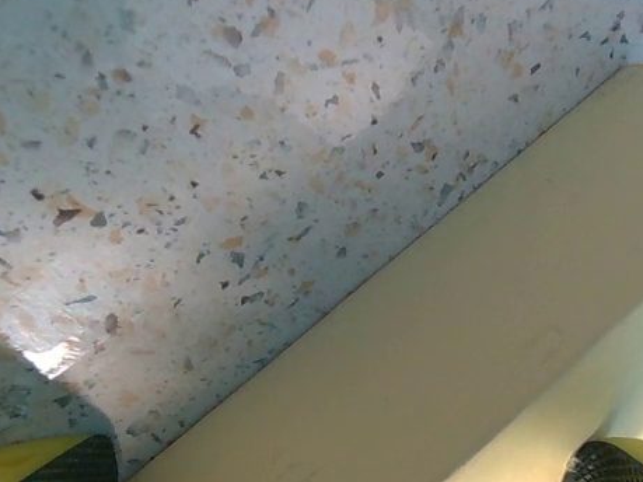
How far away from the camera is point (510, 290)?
82 mm

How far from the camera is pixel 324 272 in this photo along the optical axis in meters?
0.096

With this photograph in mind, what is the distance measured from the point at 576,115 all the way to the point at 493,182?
21 mm

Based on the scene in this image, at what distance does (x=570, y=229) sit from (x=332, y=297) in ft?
0.138

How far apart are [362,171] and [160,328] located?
0.135 ft

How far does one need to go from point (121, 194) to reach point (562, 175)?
0.234 feet

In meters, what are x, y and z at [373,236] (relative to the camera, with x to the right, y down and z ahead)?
(0.009, -0.001, 0.098)

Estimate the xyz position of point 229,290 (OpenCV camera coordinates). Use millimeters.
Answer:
(-15, 8, 89)

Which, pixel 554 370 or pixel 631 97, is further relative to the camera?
pixel 631 97

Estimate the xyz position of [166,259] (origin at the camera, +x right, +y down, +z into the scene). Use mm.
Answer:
(-23, 3, 82)

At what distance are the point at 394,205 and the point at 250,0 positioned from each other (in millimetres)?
42

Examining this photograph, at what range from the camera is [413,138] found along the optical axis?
9.2 centimetres

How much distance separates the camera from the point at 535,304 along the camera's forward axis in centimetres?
7.8

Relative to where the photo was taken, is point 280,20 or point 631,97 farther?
point 631,97

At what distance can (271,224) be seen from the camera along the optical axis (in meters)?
0.087

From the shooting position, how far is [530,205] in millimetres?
92

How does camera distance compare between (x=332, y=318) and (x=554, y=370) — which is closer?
(x=554, y=370)

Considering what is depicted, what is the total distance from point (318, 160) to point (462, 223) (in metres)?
0.030

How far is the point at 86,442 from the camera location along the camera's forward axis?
0.083 metres

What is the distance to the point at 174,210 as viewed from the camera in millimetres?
79

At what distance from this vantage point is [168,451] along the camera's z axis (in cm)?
9.6
